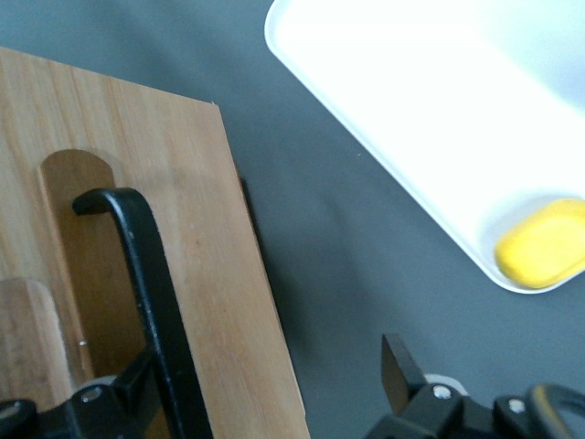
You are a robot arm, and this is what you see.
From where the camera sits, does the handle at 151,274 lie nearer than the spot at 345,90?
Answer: Yes
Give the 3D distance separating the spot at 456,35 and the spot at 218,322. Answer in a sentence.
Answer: The straight-line distance between the spot at 456,35 and the spot at 218,322 is 299 millimeters.
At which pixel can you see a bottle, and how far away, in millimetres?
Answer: I can't tell, because I don't see any bottle.
